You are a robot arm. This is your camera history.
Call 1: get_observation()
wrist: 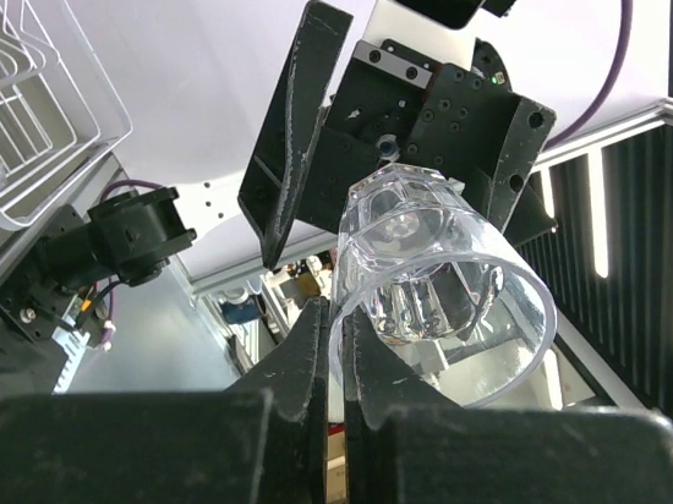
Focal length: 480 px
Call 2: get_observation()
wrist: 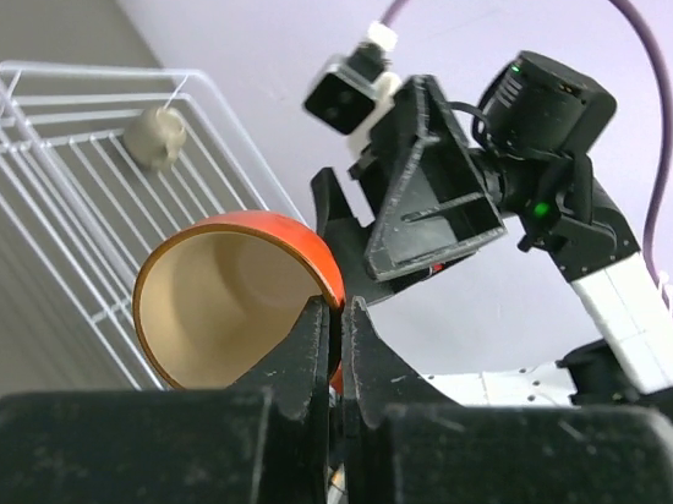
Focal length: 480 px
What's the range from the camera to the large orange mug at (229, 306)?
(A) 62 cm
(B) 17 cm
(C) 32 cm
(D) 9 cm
B
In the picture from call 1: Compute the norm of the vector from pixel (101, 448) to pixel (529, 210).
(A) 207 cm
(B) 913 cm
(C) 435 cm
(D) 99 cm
D
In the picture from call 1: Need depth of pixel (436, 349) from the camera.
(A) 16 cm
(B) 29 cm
A
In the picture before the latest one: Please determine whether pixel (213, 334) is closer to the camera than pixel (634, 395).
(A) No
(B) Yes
B
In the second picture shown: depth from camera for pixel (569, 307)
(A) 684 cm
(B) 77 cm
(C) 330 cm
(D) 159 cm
B
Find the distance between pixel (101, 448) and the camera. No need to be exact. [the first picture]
3 cm
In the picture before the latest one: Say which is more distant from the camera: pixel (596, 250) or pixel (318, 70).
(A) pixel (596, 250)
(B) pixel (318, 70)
A
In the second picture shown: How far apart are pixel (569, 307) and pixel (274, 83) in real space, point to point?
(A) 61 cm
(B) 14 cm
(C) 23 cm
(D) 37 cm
A
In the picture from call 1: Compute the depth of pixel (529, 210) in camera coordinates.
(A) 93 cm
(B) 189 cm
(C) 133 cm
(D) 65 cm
A
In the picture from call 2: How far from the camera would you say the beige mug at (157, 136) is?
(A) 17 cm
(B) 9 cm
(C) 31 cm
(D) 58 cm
D
